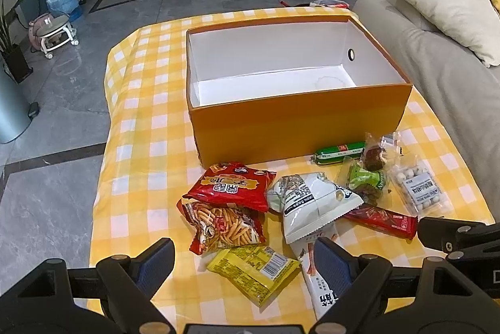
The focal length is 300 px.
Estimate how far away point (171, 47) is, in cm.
63.7
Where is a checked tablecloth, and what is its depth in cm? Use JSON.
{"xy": [146, 111], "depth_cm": 50.4}
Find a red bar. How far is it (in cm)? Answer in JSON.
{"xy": [381, 218], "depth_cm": 34.3}
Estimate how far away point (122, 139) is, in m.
0.46
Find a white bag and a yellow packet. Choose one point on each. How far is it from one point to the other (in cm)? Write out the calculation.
White bag: pixel (308, 206), depth ≈ 30.2 cm
Yellow packet: pixel (254, 266), depth ≈ 31.4 cm
Difference across the image ≈ 8.7 cm
Depth difference = 31.4 − 30.2 = 1.2 cm
Total distance = √(difference across the image² + depth difference²) = √(8.7² + 1.2²) = 8.8 cm
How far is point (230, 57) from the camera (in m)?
0.51
